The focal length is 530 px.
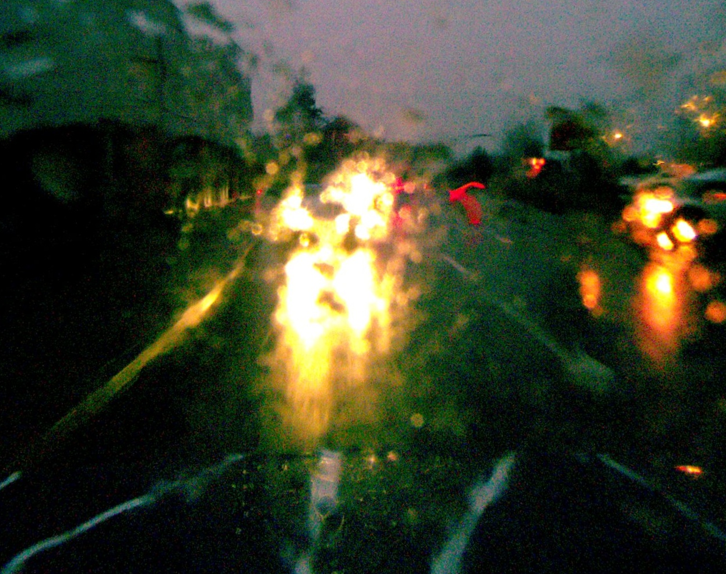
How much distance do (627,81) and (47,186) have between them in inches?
838

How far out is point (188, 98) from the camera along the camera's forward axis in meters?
22.7

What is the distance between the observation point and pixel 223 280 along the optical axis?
359 inches

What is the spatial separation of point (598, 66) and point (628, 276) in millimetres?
9731

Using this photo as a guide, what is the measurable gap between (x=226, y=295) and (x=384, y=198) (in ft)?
81.3

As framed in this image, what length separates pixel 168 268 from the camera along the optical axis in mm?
10128

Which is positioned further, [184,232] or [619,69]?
[619,69]

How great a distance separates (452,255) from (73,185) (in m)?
14.2

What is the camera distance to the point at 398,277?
31.1 feet

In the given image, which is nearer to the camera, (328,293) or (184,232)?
(328,293)

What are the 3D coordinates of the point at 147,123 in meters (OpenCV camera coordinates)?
(-8.05, -5.97, 18.49)

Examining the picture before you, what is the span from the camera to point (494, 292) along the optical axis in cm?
822

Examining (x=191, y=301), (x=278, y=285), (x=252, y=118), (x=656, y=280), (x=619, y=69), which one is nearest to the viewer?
(x=191, y=301)

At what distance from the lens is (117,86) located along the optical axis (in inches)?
629

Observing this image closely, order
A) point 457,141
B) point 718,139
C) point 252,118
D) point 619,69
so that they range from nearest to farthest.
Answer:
point 619,69 → point 718,139 → point 252,118 → point 457,141

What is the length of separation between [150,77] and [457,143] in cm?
4166

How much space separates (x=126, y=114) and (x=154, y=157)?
9.08ft

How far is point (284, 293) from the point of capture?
815cm

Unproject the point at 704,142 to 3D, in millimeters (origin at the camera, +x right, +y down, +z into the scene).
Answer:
(13942, -5968, 21923)

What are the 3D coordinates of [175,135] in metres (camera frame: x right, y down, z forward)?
(-8.06, -6.35, 21.41)

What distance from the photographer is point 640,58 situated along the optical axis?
59.7ft

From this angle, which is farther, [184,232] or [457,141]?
[457,141]

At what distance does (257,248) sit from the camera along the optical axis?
524 inches
